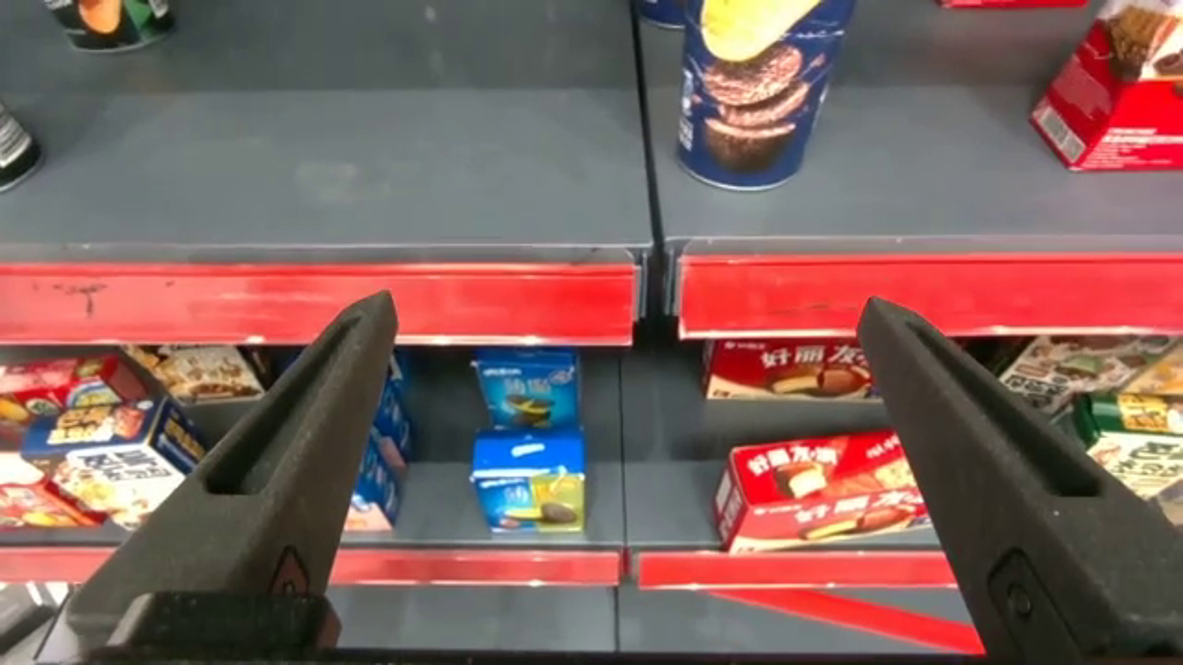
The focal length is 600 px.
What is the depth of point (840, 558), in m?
0.601
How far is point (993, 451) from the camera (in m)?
0.084
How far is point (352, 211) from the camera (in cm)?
29.9
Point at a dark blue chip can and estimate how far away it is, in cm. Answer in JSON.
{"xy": [751, 93], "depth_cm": 26.1}
